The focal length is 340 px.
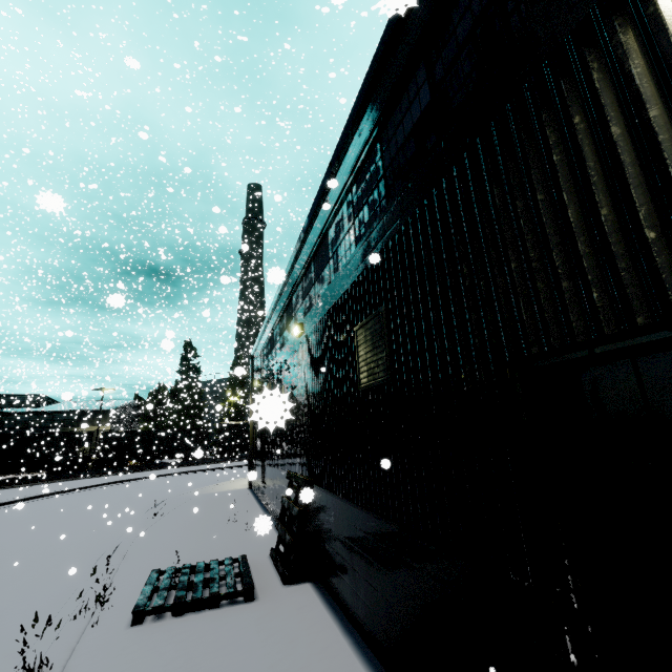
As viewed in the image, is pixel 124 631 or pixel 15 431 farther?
pixel 15 431

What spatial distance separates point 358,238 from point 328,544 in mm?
5611

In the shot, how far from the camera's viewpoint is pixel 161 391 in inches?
2498

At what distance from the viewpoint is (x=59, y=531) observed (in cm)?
1286

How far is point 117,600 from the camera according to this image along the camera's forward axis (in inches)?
250

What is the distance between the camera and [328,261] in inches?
295

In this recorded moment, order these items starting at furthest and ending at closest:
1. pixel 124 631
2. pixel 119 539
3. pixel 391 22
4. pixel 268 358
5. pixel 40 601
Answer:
pixel 268 358 → pixel 119 539 → pixel 40 601 → pixel 124 631 → pixel 391 22

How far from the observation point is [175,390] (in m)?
55.1

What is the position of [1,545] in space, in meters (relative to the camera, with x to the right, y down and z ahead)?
(-11.38, 7.13, 11.44)

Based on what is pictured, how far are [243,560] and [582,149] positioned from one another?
891 cm

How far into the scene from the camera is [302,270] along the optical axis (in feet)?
30.9

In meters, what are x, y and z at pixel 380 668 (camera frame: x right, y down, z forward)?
(0.55, 4.07, 4.12)

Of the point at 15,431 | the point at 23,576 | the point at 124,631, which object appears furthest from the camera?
the point at 15,431

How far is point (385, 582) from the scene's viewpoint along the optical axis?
415 centimetres

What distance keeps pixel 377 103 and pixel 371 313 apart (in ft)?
10.2

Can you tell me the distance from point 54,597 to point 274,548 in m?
4.68

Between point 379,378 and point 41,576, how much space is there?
10470mm

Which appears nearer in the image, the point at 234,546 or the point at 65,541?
the point at 234,546

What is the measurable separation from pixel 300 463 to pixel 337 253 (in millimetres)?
5245

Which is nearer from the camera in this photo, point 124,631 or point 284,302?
point 124,631

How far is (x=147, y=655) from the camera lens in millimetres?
4617

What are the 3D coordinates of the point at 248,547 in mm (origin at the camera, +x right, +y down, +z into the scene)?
(-2340, 5648, 8969)

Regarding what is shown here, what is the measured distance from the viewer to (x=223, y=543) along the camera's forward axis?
372 inches
